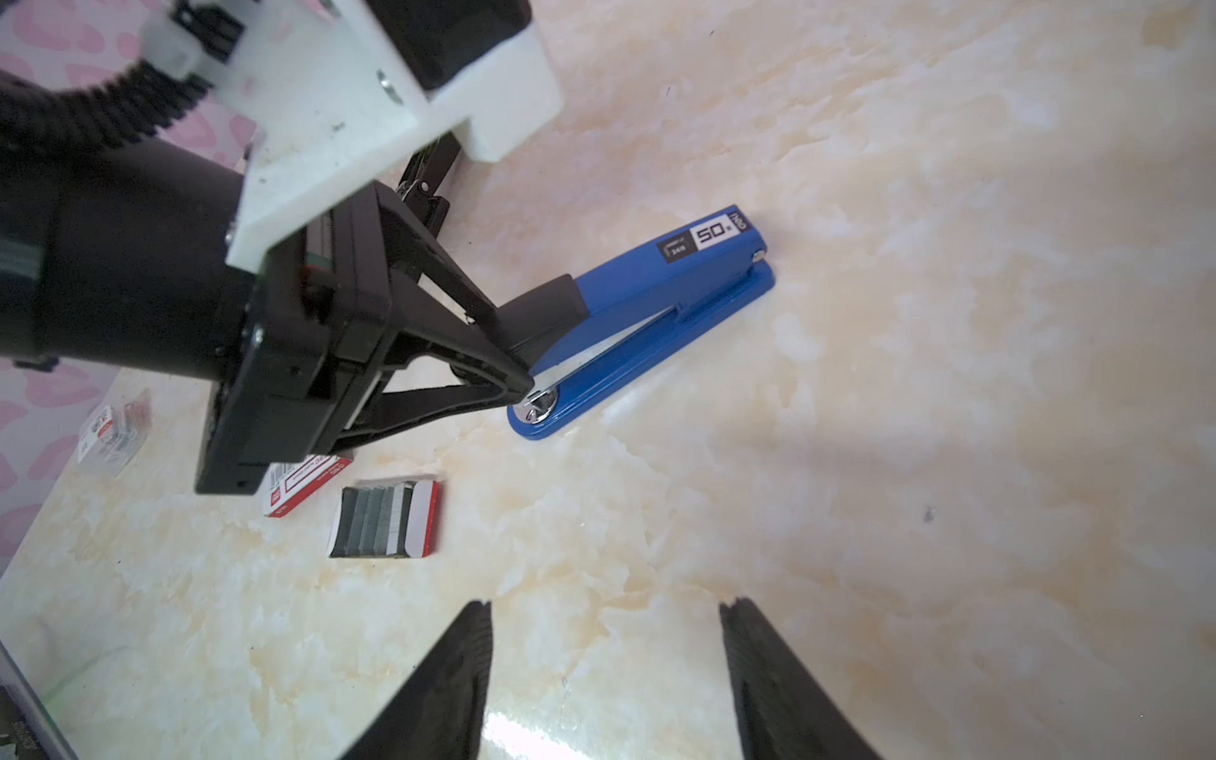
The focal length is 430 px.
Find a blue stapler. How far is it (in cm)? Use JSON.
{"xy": [669, 289], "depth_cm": 18.5}
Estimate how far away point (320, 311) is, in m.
0.107
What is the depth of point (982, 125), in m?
0.192
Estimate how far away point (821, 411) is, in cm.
17.9
